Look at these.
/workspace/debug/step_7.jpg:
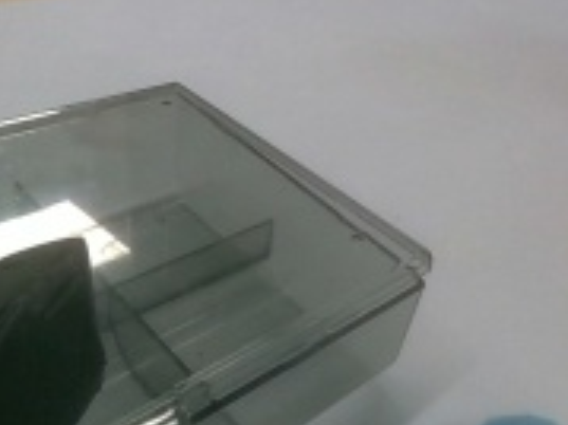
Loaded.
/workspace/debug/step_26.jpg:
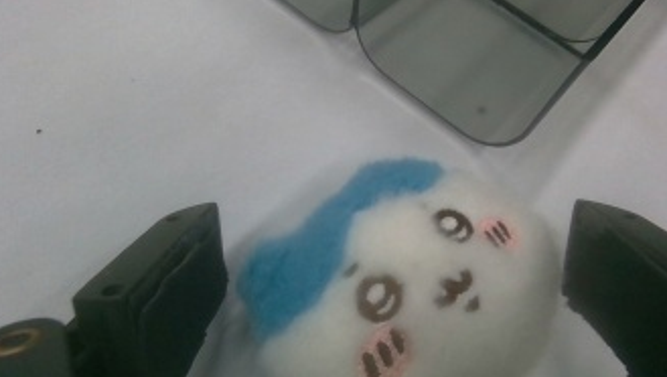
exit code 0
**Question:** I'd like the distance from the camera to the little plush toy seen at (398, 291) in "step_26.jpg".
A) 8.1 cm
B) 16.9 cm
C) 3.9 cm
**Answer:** A

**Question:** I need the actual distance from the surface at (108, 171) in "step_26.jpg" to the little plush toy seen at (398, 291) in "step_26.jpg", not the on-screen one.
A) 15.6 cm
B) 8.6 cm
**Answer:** B

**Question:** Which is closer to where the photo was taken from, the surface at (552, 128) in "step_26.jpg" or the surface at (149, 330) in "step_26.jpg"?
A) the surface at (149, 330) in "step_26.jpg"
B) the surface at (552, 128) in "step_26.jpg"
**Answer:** A

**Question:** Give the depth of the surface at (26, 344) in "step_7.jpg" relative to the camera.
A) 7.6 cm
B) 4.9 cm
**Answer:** A

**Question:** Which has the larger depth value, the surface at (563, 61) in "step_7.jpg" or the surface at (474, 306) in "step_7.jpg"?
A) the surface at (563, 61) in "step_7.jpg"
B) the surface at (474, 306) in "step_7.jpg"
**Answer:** A

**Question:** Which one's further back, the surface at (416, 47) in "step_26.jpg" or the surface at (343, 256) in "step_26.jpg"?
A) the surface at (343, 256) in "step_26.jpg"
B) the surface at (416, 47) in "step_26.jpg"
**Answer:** B

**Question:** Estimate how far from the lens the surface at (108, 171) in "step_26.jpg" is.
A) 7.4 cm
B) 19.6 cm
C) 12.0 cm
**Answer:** C

